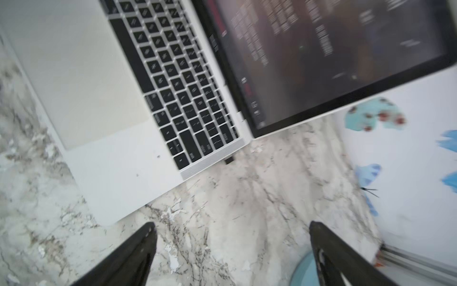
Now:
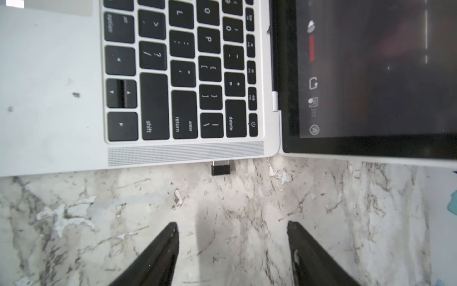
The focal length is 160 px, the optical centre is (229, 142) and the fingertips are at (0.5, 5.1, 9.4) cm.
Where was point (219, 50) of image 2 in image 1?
[206, 105]
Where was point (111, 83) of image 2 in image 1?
[169, 144]
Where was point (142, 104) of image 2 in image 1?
[185, 147]
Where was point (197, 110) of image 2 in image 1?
[208, 138]
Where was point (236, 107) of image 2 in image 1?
[224, 128]
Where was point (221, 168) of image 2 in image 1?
[229, 159]
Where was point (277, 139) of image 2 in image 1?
[249, 133]
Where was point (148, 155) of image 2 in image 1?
[196, 169]
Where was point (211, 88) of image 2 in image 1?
[210, 125]
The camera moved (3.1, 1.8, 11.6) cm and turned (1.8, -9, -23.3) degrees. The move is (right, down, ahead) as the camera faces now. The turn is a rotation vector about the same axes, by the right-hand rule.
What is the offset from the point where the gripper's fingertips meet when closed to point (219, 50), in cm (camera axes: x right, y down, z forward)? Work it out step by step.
In image 1: (206, 105)
Lens distortion: small
Without the rotation = (206, 105) rotated by (-1.8, 9, 23.3) degrees = (246, 109)
Shift in y = 109 − 50 = 59 px
Pixels from centre = 109 − 142 = -33 px
Depth = (focal length × move down − pixels from centre × move ahead) / shift = (160 × 1.8 − (-33) × 11.6) / 59 = (288 − (-382.8)) / 59 = 670.8 / 59 = 11.4 cm
Right of the camera ≈ -0.7 cm
Down from the camera ≈ -6.1 cm
Offset = (right, down, depth) − fingertips = (-0.7, -6.1, 11.4) − (0.5, 5.1, 9.4) = (-1.2, -11.2, 2.0) cm
Between the fingers? no
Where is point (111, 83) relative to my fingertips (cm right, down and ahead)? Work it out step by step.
In image 1: (169, 144)
Lens distortion: small
Without the rotation = (169, 144) rotated by (-1.8, 9, 23.3) degrees = (199, 131)
Shift in x = 199 − 111 = 88 px
Pixels from centre = 199 − 229 = -30 px
Depth = (focal length × move right − pixels from centre × move ahead) / shift = (160 × 3.1 − (-30) × 11.6) / 88 = (496 − (-348)) / 88 = 844 / 88 = 9.6 cm
Right of the camera ≈ -7.1 cm
Down from the camera ≈ -3.3 cm
Offset = (right, down, depth) − fingertips = (-7.1, -3.3, 9.6) − (0.5, 5.1, 9.4) = (-7.6, -8.4, 0.2) cm
Between the fingers? no
